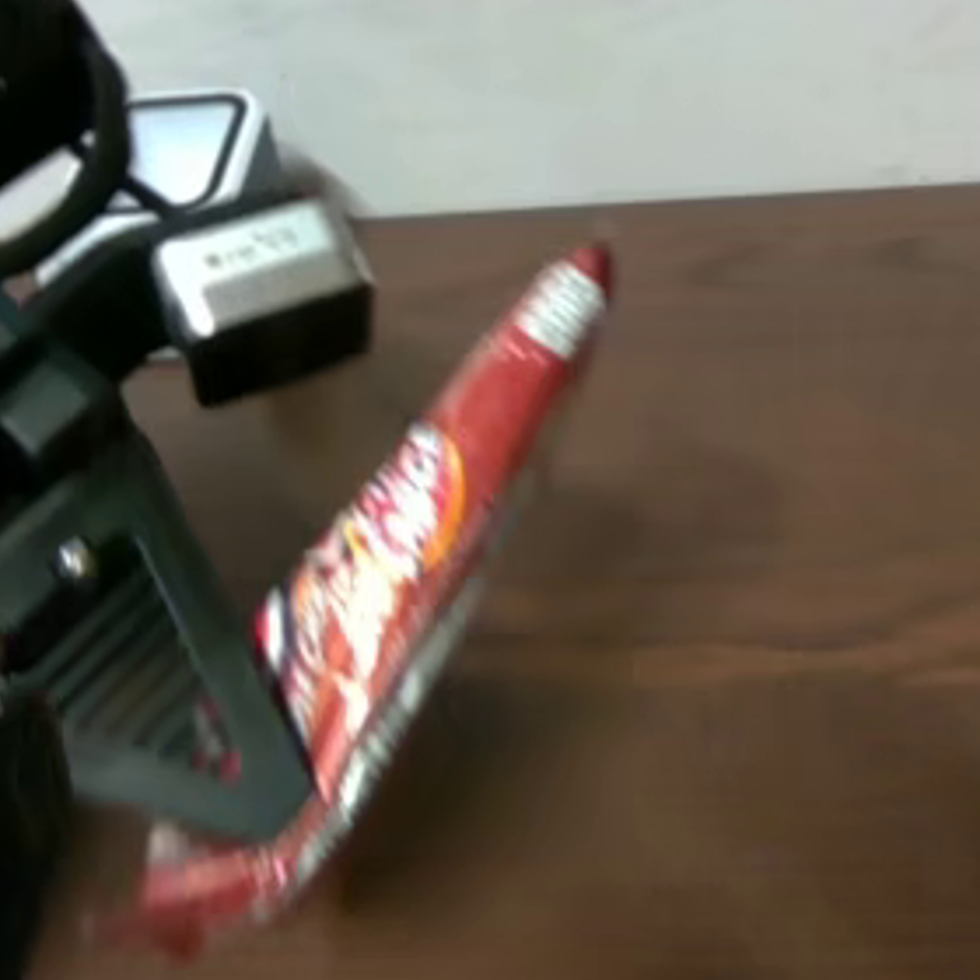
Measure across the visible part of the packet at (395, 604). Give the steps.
Real size ≈ 3.4 cm
Edges: (308, 553), (456, 640)
Size in the image = sqrt((456 - 308)^2 + (640 - 553)^2) = 172 px
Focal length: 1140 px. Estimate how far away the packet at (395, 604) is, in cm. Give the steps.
Distance from the camera = focal length * real size / size in the image = 1140 * 3.4 / 172 = 22.5 cm
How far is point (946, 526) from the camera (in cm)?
36.2
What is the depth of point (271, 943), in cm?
26.0
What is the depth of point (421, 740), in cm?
30.7
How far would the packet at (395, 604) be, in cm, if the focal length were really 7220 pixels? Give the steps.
Distance from the camera = focal length * real size / size in the image = 7220 * 3.4 / 172 = 142.7 cm
